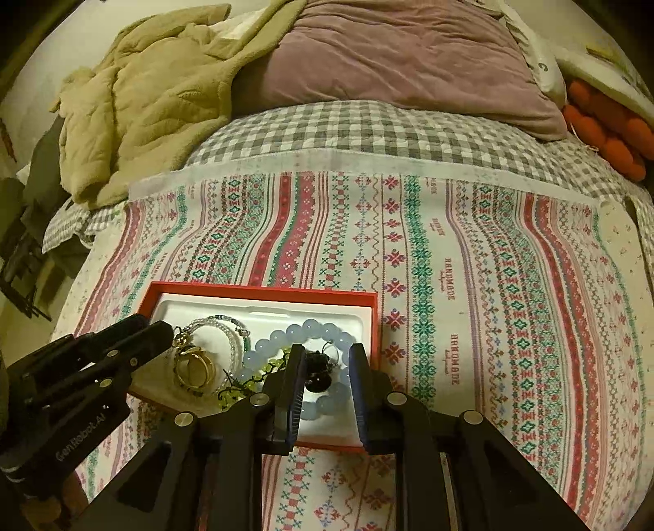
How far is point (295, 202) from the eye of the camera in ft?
0.947

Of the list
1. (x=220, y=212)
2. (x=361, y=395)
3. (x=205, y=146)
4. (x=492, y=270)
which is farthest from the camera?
(x=205, y=146)

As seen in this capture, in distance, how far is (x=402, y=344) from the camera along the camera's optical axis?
0.187 metres

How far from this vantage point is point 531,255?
0.202m

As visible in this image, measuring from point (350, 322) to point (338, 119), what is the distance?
31.7cm

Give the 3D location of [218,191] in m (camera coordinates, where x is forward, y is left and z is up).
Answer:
(0.289, 0.143, 0.124)

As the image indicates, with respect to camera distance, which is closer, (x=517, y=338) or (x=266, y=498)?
(x=266, y=498)

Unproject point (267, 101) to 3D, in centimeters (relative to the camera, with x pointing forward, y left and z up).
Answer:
(41.4, 12.7, 39.2)

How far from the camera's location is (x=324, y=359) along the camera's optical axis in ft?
0.460

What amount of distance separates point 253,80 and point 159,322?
519 millimetres

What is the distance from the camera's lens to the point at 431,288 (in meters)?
0.204

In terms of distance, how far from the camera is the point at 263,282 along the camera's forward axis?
0.224 m

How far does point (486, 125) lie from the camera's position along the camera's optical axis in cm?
32.1

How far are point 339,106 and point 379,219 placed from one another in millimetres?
255

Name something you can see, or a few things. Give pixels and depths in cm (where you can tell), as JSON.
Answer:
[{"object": "striped cross-stitch-pattern cloth", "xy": [470, 265], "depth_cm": 20.5}, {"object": "bed", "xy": [368, 122], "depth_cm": 30.6}, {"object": "mauve pillow", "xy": [401, 61]}, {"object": "red box", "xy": [262, 295], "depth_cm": 16.3}, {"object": "clear beaded strand", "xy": [229, 331]}, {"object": "pale blue bead bracelet", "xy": [282, 339]}]

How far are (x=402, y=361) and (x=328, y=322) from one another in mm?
68

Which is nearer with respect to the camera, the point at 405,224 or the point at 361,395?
the point at 361,395

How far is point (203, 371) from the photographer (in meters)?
0.148
